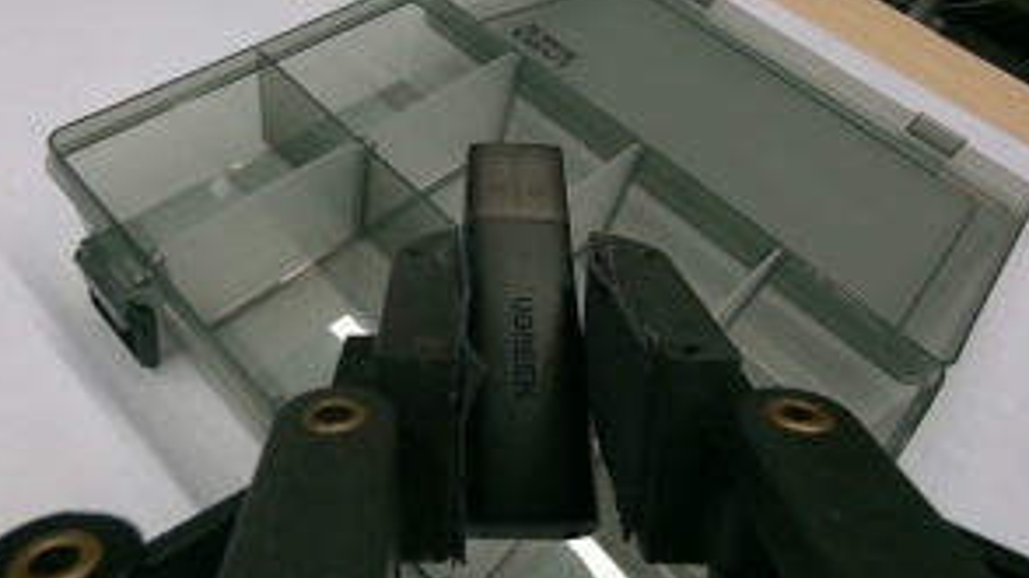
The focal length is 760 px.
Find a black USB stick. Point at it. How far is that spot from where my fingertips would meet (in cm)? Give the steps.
Where the fingertips would meet: at (521, 295), depth: about 11.2 cm
Black USB stick: at (530, 481), depth: about 8.2 cm
Ahead = object depth - fingertip depth = 8.2 - 11.2 = -3.0 cm
Right of the fingertips: about -0.1 cm
Down from the fingertips: about 1.8 cm
Straight-line distance = sqrt(ahead^2 + right^2 + down^2) = sqrt((-3.0)^2 + (-0.1)^2 + 1.8^2) = 3.5 cm
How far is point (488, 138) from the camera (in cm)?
25.7
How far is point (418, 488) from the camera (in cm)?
7.3
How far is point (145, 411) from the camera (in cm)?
19.3
